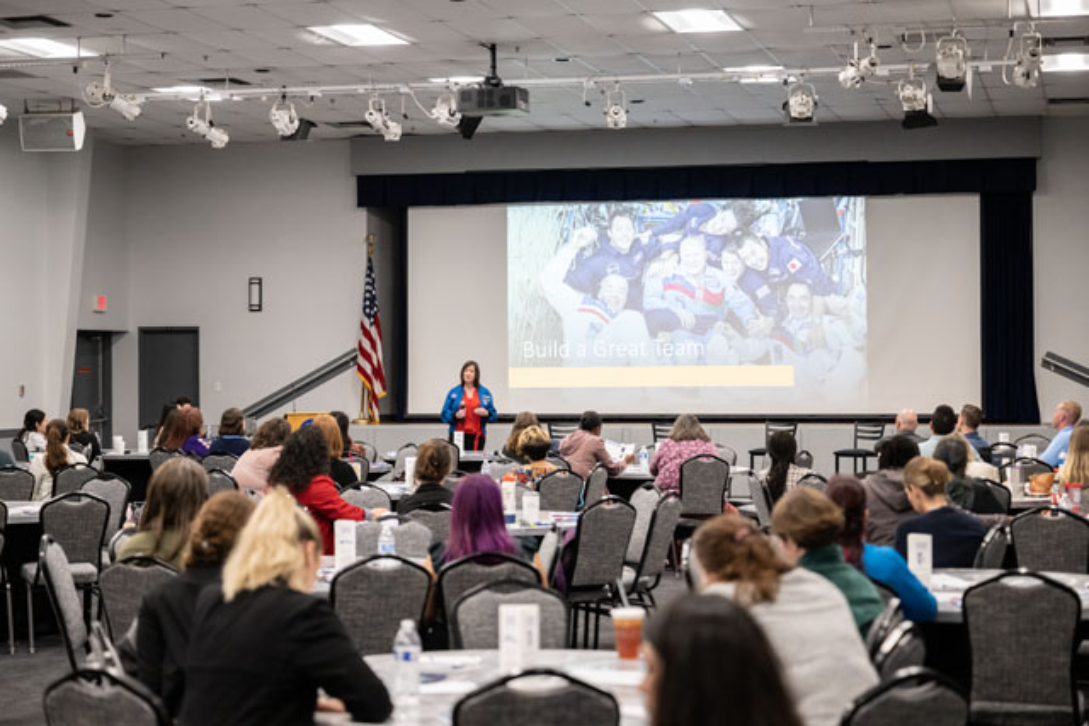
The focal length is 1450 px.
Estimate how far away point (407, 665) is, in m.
4.254
